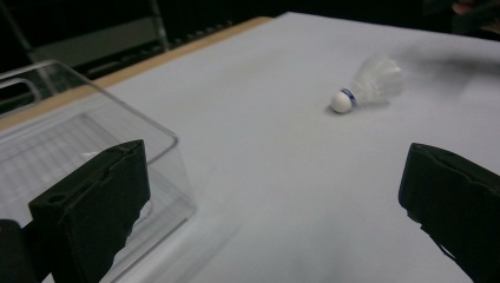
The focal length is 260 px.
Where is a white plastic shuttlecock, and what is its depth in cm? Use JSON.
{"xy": [377, 81], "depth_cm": 30.1}
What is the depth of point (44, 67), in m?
0.305
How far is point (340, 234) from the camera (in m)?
0.196
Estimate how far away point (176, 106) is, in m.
0.354
